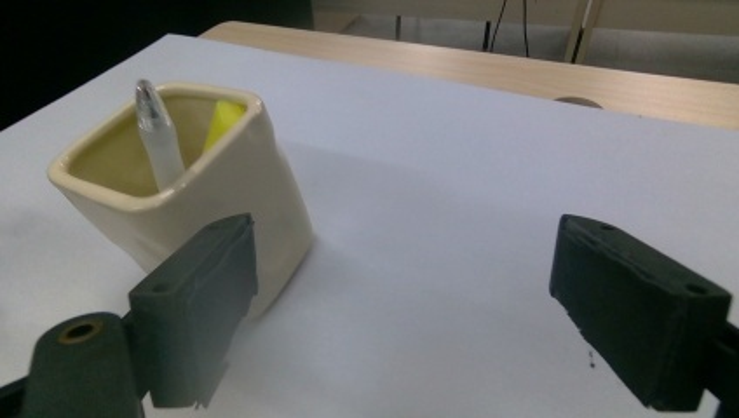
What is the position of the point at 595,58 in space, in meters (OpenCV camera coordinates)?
(0.911, -0.605, 1.513)

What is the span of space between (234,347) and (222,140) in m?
0.120

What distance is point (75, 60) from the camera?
83.8 centimetres

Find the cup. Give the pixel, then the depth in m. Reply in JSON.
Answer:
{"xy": [264, 199], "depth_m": 0.186}

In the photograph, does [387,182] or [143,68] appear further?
[143,68]

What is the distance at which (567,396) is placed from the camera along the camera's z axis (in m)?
0.172

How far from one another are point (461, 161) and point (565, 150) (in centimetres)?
7.6

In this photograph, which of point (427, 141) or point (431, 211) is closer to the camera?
point (431, 211)

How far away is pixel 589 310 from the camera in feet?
0.279

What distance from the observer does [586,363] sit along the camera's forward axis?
18.0 centimetres

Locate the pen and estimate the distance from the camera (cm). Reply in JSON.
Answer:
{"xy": [159, 131], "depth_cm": 12.7}

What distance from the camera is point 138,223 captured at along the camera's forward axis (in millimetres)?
146

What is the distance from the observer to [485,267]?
0.223 metres

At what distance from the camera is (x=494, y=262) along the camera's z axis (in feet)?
0.736

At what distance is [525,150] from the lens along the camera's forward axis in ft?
0.927

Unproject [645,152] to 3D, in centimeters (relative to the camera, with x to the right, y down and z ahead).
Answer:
(19.5, -4.0, 26.5)

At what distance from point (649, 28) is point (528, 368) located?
1.419 meters

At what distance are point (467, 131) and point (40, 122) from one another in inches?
18.48

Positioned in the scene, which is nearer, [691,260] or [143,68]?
[691,260]
